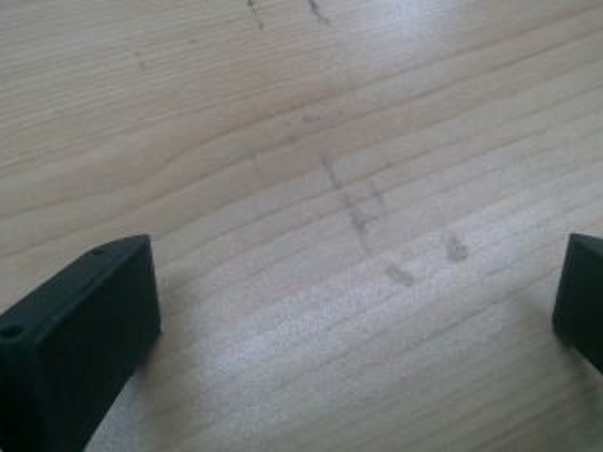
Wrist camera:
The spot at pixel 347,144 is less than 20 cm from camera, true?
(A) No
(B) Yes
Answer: (B) Yes
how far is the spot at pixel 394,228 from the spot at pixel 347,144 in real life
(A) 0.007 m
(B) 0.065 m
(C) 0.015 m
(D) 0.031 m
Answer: (D) 0.031 m
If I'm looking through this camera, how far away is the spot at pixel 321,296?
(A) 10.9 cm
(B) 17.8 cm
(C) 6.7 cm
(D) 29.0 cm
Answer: (A) 10.9 cm
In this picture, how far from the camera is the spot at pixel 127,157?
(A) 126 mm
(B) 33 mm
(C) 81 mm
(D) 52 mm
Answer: (A) 126 mm
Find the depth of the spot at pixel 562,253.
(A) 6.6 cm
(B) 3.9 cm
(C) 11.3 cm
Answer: (C) 11.3 cm
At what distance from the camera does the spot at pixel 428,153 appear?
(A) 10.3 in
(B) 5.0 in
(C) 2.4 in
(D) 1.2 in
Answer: (B) 5.0 in
